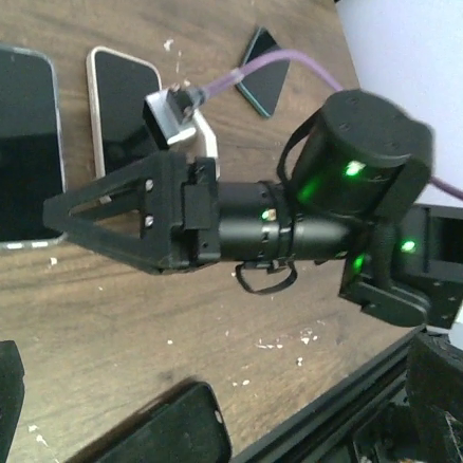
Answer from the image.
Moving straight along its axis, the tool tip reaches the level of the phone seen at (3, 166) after 0.201 metres.
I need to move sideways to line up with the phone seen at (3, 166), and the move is 0.145 metres left.
